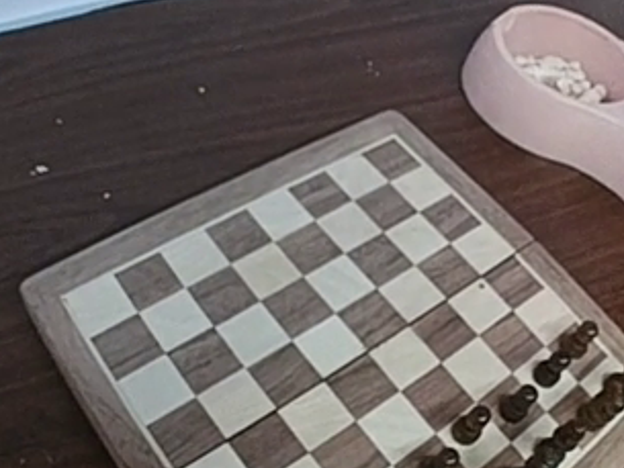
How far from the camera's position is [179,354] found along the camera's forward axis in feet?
1.174

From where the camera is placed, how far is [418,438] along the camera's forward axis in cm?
34.4

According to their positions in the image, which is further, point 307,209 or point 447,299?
point 307,209

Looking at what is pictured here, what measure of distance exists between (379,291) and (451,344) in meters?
0.052

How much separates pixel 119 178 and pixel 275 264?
0.447 ft

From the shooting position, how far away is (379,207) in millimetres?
437

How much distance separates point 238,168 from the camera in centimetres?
47.7

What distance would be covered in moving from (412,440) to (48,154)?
1.030ft

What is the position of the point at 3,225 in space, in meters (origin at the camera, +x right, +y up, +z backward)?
(-0.203, 0.006, -0.424)

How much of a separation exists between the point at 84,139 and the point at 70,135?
0.041 feet

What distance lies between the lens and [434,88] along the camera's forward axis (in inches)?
21.94

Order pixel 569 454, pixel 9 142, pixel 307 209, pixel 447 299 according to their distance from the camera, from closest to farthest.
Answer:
1. pixel 569 454
2. pixel 447 299
3. pixel 307 209
4. pixel 9 142

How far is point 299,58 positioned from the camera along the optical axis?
0.560m

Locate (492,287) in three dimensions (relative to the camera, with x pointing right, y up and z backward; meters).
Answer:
(0.110, -0.032, -0.410)

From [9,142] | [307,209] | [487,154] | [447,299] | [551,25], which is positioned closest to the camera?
[447,299]

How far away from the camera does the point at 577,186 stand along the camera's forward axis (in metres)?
0.510

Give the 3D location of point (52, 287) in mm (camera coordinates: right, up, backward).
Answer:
(-148, -30, -373)

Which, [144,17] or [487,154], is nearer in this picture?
[487,154]

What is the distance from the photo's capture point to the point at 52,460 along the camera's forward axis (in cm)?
33.7

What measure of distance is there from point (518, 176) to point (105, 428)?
34.7 centimetres

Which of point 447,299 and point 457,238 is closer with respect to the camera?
point 447,299

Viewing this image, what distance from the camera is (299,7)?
1.990ft

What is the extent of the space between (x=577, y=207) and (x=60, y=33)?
17.57 inches
